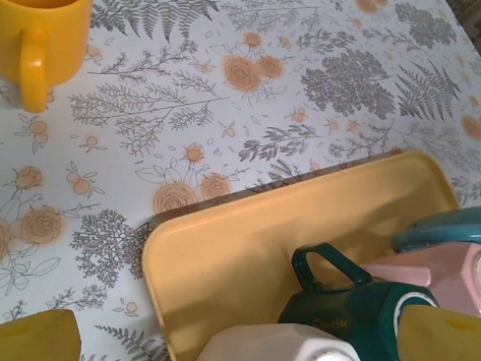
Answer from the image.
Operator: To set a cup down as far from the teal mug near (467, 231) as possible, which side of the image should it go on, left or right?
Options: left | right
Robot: left
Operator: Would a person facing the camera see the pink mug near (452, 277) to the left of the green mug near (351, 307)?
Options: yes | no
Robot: yes
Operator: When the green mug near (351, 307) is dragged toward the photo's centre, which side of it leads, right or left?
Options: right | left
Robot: left
